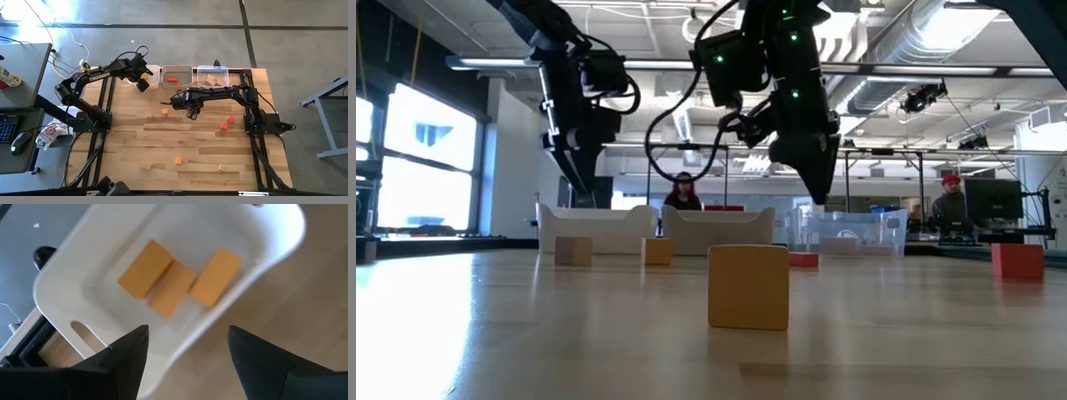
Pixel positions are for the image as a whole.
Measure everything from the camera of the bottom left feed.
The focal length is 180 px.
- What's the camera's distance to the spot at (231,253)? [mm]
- 182 millimetres
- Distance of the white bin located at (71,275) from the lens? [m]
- 0.180 metres
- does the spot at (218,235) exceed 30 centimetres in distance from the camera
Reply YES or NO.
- NO
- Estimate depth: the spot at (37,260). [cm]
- 19.8 centimetres
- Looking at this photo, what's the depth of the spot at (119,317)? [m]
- 0.221 metres
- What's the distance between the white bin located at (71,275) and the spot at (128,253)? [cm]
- 6.8 centimetres
